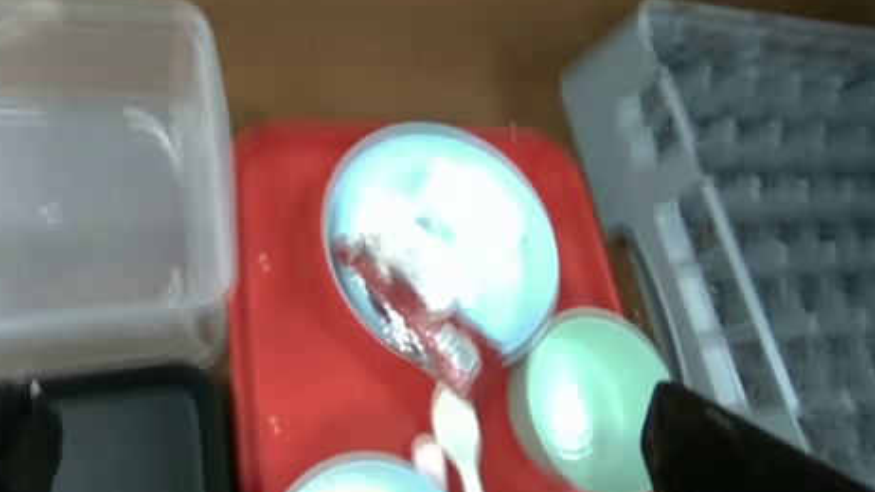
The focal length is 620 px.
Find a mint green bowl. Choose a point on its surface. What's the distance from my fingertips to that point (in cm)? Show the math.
Where the fingertips would meet: at (345, 414), depth: about 9.5 cm
Mint green bowl: at (588, 375), depth: about 45.3 cm
Ahead = object depth - fingertip depth = 45.3 - 9.5 = 35.8 cm
Right of the fingertips: about 17.6 cm
Down from the fingertips: about 9.9 cm
Straight-line distance = sqrt(ahead^2 + right^2 + down^2) = sqrt(35.8^2 + 17.6^2 + 9.9^2) = 41.1 cm
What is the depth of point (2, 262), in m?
0.369
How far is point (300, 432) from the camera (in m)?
0.381
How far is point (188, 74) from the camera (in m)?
0.380
